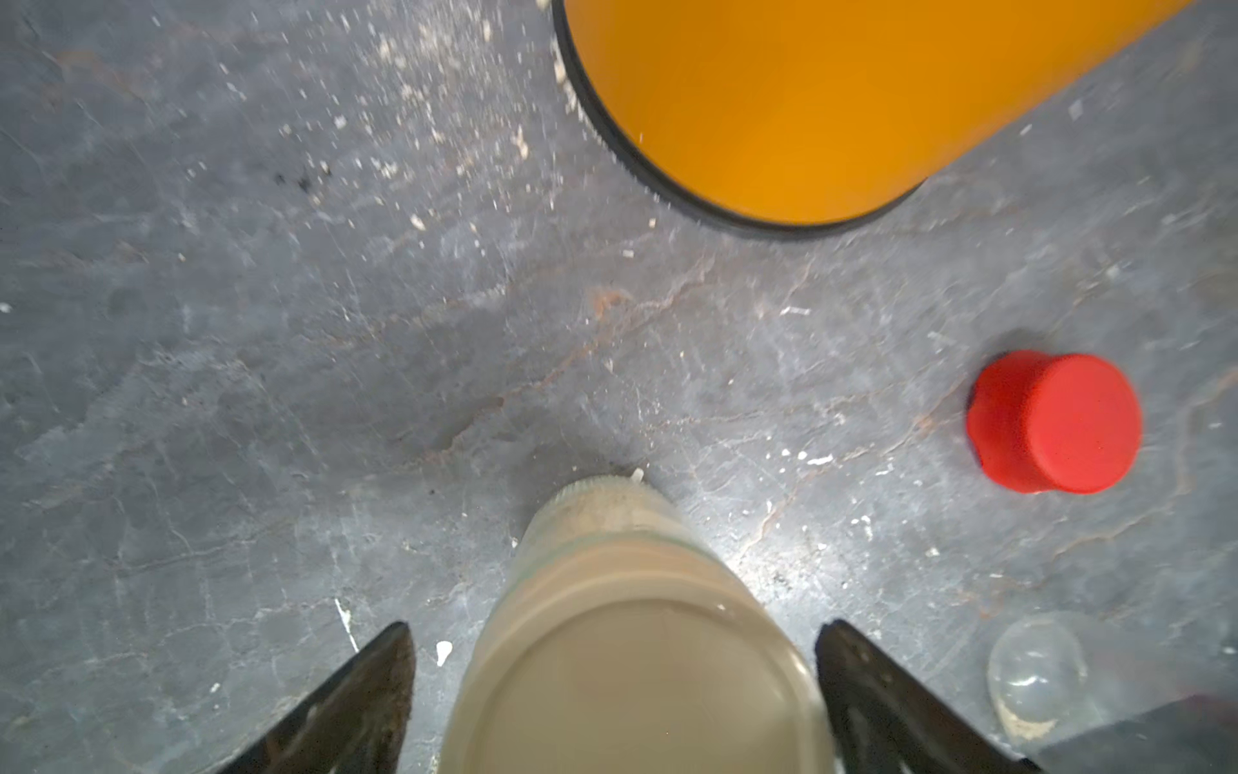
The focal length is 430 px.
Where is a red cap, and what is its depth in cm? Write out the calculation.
Location: (1055, 426)
Edges: (1049, 489), (1059, 356)
Apparent size = sqrt((1059 - 1049)^2 + (489 - 356)^2) = 133 px
Real size ≈ 6.1 cm
Depth = focal length * real size / apparent size = 430 * 6.1 / 133 = 19.7 cm
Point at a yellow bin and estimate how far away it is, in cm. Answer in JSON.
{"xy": [784, 114], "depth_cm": 14.7}
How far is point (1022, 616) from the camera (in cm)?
23.5
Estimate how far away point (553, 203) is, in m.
0.214
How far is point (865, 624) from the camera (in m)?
0.224
